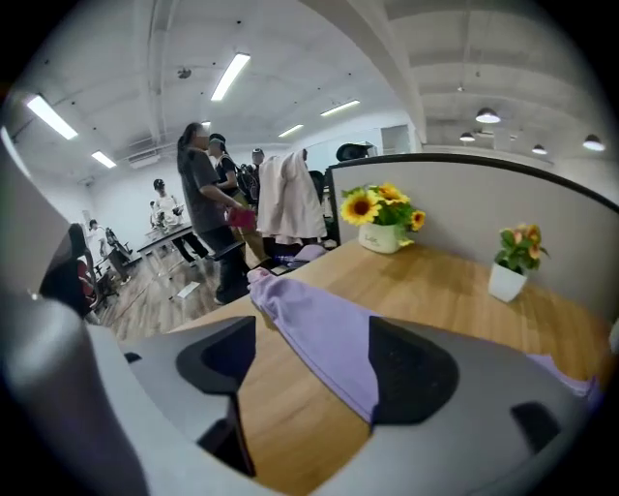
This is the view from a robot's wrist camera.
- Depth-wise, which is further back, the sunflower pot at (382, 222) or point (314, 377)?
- the sunflower pot at (382, 222)
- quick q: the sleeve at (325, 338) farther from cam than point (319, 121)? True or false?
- false
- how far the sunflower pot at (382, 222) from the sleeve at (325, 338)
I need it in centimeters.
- 28.7 centimeters
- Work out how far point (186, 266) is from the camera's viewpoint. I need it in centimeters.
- 220.4 centimeters
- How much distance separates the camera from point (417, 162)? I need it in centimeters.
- 31.6 centimeters
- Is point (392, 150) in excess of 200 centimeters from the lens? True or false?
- true
